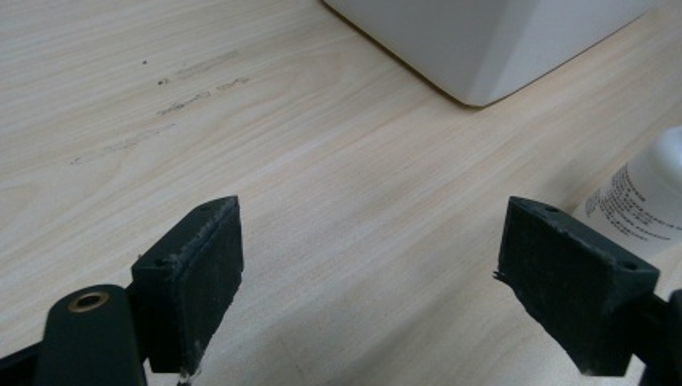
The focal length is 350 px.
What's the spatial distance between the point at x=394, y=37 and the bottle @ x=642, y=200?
Looks like 5.6 in.
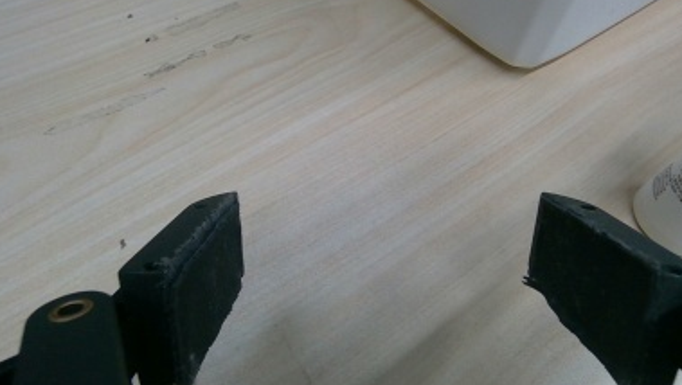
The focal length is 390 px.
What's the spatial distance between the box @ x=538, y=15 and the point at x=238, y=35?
Looks like 5.2 in.
